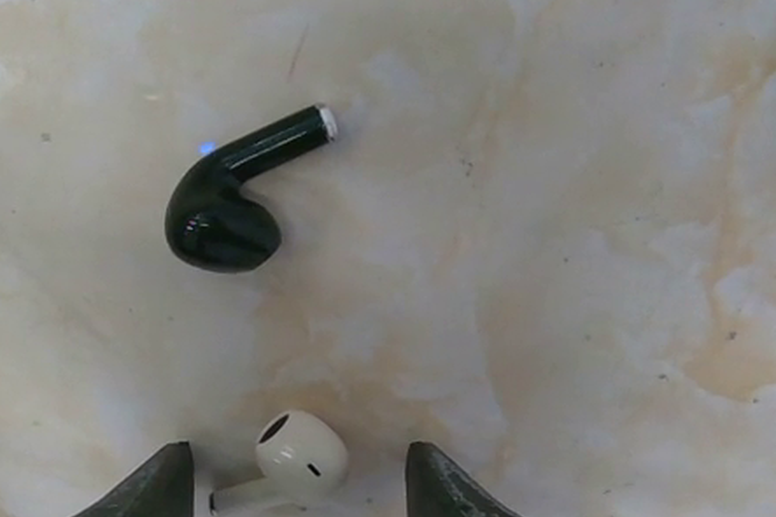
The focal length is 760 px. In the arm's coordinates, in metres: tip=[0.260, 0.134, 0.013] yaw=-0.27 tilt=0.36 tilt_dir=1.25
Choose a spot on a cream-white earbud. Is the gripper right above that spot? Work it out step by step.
Cream-white earbud: pixel (302, 449)
Going straight down, the gripper lands at: (300, 458)
Gap right in the image: about 0.000 m
Gap up in the image: about 0.004 m
Image right, in the arm's axes = (cos(yaw), sin(yaw)) = (cos(-0.27), sin(-0.27)) = (0.964, -0.267)
Image up, in the arm's axes = (-sin(yaw), cos(yaw)) = (0.267, 0.964)
Move = gap right * image right + gap up * image up = 0.000 * (0.964, -0.267) + 0.004 * (0.267, 0.964) = (0.001, 0.004) m
Goal = tip + move = (0.260, 0.134) + (0.001, 0.004) = (0.261, 0.138) m
Length of the move = sqrt(0.001^2 + 0.004^2) = 0.004 m
Lined up (within 0.02 m)? 0.004 < 0.02, so yes
